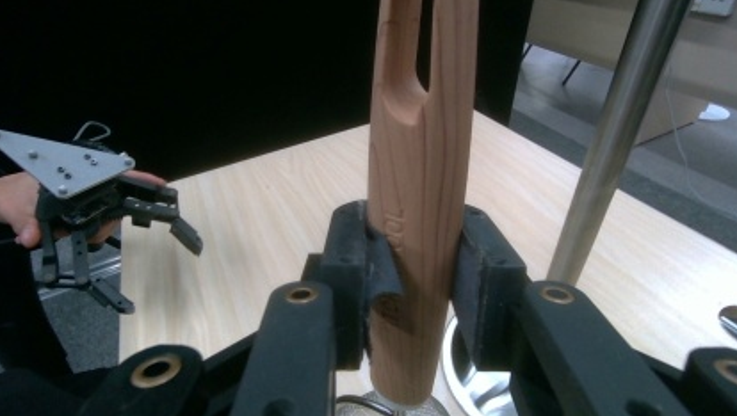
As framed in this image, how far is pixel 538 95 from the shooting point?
7.161 feet

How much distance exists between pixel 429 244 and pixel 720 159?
212.2 centimetres

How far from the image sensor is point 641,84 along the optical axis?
16.5 centimetres

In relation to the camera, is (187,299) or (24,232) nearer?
(24,232)

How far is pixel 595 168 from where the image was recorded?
0.20 meters

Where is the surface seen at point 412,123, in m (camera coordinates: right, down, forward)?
(0.009, -0.017, 0.077)

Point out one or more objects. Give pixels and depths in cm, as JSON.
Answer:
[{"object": "slotted handle", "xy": [421, 144], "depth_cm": 7.8}]

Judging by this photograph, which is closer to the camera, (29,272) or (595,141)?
(595,141)

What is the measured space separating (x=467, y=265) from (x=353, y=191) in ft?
1.46

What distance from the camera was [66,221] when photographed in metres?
0.33

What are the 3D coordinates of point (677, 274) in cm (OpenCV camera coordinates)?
(30.8, 6.7, 38.2)

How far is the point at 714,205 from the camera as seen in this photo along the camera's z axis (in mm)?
1403

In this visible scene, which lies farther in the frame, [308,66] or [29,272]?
[308,66]

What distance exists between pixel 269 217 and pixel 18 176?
0.24 metres

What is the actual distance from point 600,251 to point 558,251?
213 mm

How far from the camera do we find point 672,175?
1549 millimetres

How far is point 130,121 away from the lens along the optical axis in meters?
0.81

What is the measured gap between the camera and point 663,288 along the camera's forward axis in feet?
1.21
